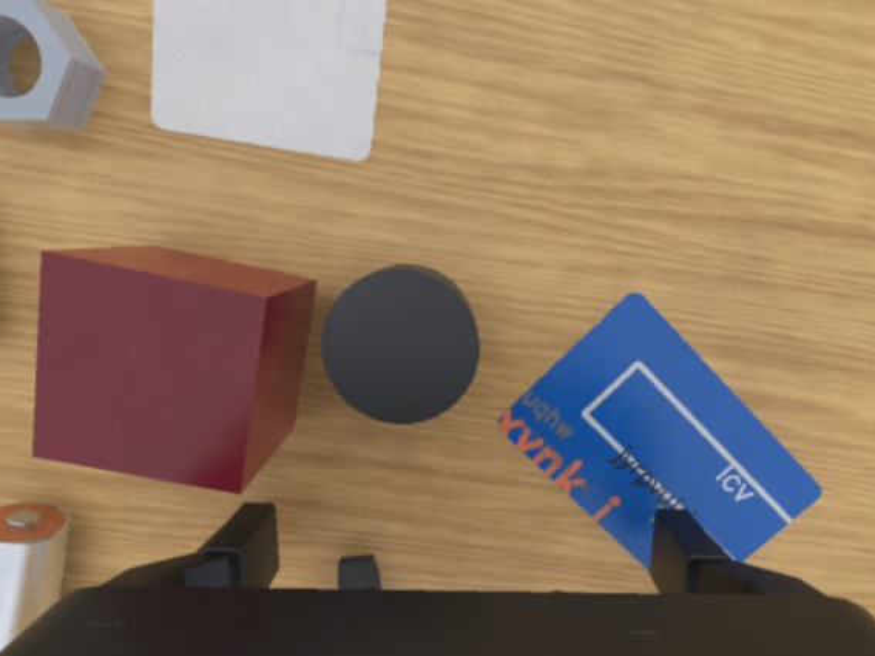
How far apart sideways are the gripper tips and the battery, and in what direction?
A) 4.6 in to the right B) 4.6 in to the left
B

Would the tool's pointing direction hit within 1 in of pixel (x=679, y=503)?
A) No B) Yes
A

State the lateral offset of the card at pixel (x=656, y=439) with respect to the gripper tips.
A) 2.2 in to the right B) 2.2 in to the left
A

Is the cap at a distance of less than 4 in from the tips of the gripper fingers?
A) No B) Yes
B

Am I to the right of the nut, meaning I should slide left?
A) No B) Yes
B

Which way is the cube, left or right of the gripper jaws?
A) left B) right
A

